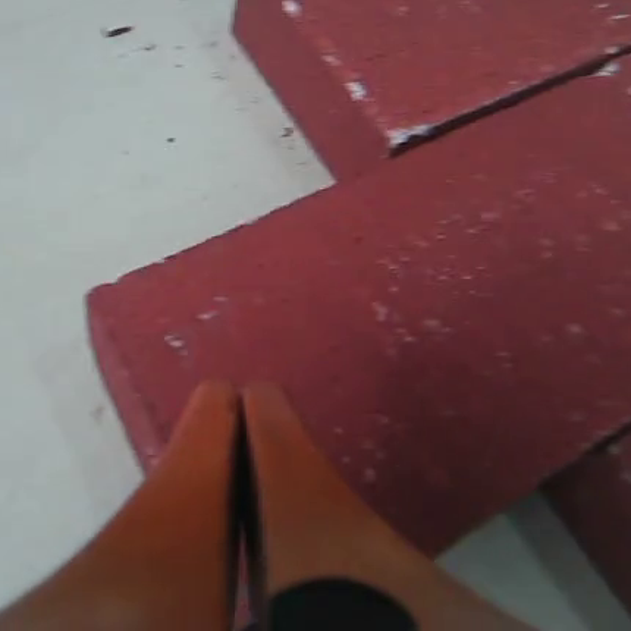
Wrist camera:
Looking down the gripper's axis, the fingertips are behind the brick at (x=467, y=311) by 12.0 centimeters.
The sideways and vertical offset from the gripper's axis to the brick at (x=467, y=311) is 7.7 centimeters right and 3.4 centimeters down.
